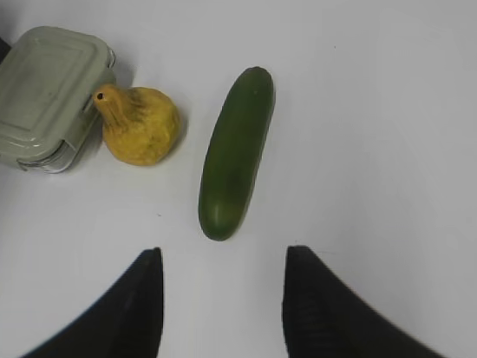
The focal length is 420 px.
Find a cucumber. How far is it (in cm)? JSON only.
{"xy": [236, 151], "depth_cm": 36.7}
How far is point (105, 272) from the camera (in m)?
0.369
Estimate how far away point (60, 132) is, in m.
0.366
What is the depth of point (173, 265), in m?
0.367
